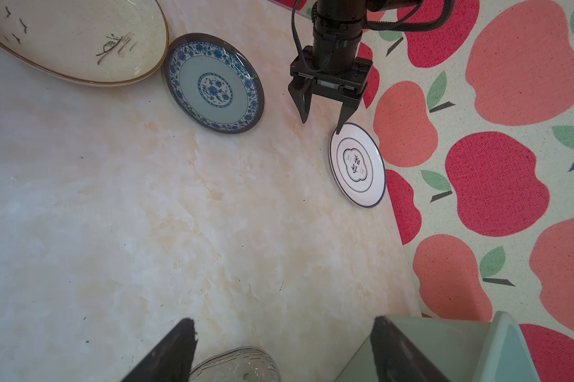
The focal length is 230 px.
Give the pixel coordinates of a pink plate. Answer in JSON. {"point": null}
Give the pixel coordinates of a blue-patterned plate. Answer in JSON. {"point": [214, 84]}
